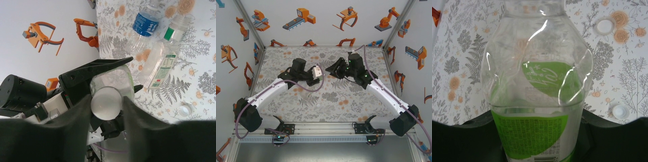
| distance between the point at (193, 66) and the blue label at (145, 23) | 7 inches. |
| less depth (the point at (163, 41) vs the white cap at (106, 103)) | The white cap at (106, 103). |
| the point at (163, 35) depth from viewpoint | 15 inches. |
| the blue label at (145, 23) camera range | 14 inches. |
